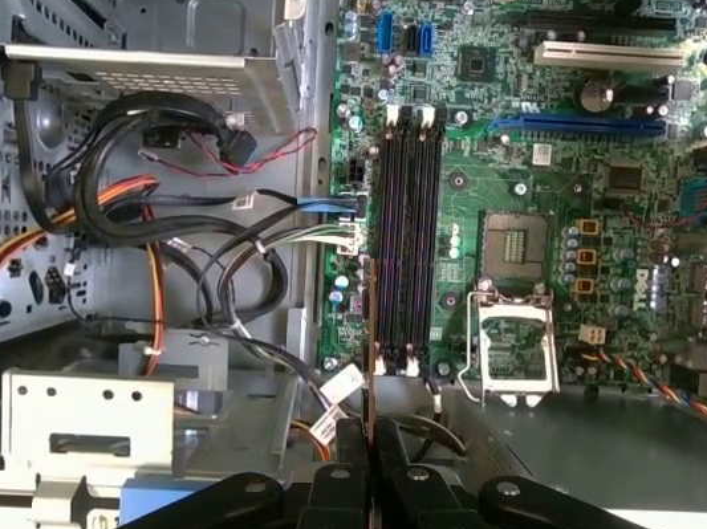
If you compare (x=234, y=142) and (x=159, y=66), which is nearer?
(x=159, y=66)

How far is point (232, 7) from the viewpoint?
0.329 m

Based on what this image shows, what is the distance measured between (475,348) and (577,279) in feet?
0.256

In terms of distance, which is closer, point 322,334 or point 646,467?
point 646,467

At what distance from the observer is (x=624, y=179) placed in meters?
0.333

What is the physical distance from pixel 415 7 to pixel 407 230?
13.5cm

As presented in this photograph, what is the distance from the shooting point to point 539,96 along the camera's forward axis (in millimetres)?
329

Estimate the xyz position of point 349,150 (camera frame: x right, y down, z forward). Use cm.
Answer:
(-0.3, -7.0, 32.4)

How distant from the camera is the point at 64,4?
0.808 feet

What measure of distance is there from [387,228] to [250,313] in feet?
0.336

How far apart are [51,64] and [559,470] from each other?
26.5cm

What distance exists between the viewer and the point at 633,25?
32.0 centimetres

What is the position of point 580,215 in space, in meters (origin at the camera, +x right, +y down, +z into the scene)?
(0.142, -0.031, 0.335)

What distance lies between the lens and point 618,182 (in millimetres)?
333

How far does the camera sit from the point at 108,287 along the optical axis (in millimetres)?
332

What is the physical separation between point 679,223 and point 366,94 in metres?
0.214

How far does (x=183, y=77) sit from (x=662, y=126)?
0.923 feet

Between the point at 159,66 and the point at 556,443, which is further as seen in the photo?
the point at 556,443

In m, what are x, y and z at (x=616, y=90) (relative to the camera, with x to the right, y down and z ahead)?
(0.162, -0.107, 0.331)

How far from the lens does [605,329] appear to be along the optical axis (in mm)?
338

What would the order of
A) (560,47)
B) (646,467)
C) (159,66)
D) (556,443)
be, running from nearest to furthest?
(159,66) < (646,467) < (556,443) < (560,47)

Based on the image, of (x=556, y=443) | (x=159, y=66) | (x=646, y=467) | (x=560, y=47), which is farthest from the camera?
(x=560, y=47)

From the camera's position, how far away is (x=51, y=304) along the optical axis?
0.281 meters
